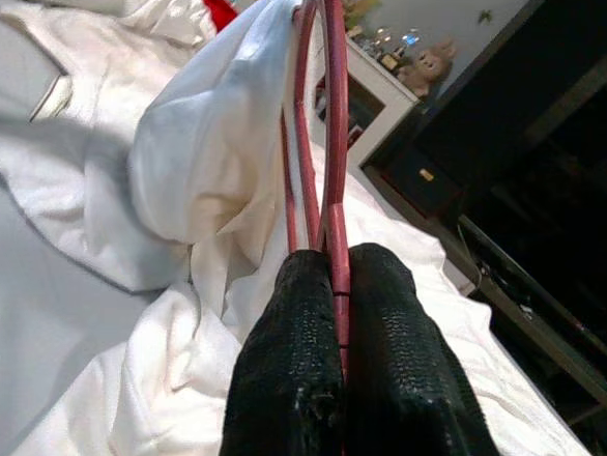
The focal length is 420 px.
(1) Looking at this photo, is pixel (166,2) or pixel (2,325) farther from where the picture was taken?
Solution: pixel (166,2)
(2) What distance is there between pixel (213,314) and pixel (141,336) in centimetres? Digits only.
Solution: 6.4
(3) How far is pixel (119,89) from me, looking through this camera in centimetres? Digits only.
Solution: 40.5
(4) How far is pixel (213,314) from where the picture was taken in centimetres? Digits only.
Solution: 28.7
(5) checking depth order, pixel (109,137) or pixel (141,336) nearer the camera?
Solution: pixel (141,336)
(6) Camera-to-pixel (69,188) range in centimetres? Digits only.
Solution: 28.2
(7) Tell me how far it is between pixel (2,325) and pixel (166,2). [centimetres] Digits only.
Solution: 45.9
